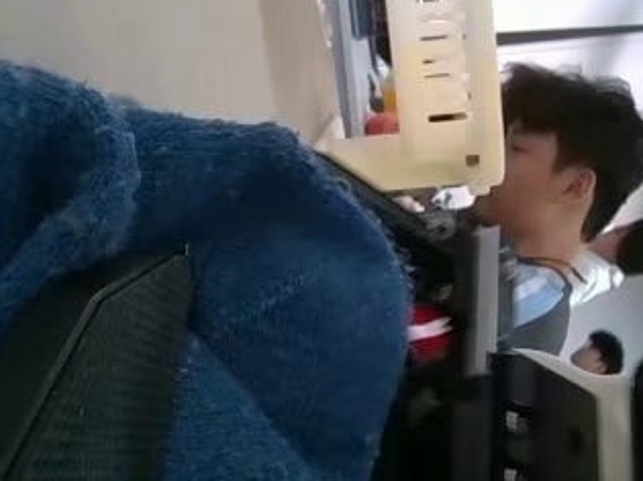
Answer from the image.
Q1. Which is closer: the surface at (429,54), the surface at (290,192)?
A1. the surface at (290,192)

Q2. how far away is the surface at (301,420) from the camera in this shot
A2. roughly 11.4 cm

Q3. What's nearer the camera in this picture, the surface at (72,49) or the surface at (499,141)?
A3. the surface at (72,49)

Q4. What's the depth to the surface at (278,27)?
A4. roughly 35.3 cm

Q5. Say the depth of the surface at (231,416).
A5. roughly 10.1 cm

Q6. If you stretched a string from the surface at (499,141) straight to the surface at (231,416), how long would it be?
A6. roughly 30.1 cm

